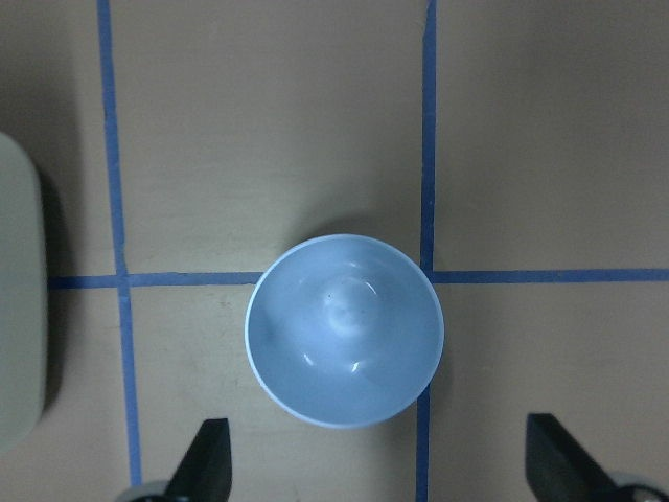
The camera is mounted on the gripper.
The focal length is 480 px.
> How far into the scene is the point at (x=77, y=123), counting from the camera (centimetres)? Answer in JSON.
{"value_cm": 36.8}
> Estimate depth: the point at (x=474, y=162). Use centimetres. Answer in JSON.
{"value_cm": 36.2}
> Quick one: depth of the point at (x=555, y=111) (centimetres)? Answer in JSON.
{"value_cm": 35.4}
> What's the distance from my viewpoint to the point at (x=445, y=380) (centimetres)? Answer in JSON.
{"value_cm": 39.1}
